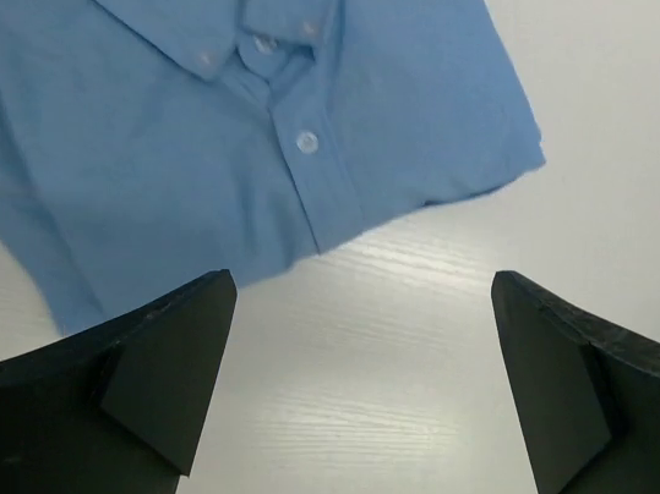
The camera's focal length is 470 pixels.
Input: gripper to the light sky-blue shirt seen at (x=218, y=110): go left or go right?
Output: left
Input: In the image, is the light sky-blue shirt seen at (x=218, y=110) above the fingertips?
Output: yes
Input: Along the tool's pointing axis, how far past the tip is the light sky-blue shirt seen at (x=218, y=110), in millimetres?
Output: 139 mm
